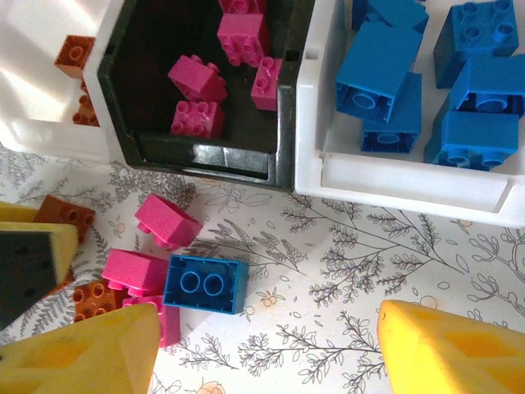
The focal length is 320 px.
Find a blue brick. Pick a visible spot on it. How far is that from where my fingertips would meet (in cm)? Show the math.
Where the fingertips would meet: at (268, 318), depth: about 9.3 cm
Blue brick: at (205, 284), depth: about 19.8 cm
Forward = object depth - fingertip depth = 19.8 - 9.3 = 10.5 cm
Right of the fingertips: about -3.8 cm
Down from the fingertips: about 1.8 cm
Total distance = sqrt(forward^2 + right^2 + down^2) = sqrt(10.5^2 + (-3.8)^2 + 1.8^2) = 11.3 cm
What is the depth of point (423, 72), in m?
0.22
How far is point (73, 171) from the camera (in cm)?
27.4
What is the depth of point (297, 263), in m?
0.21
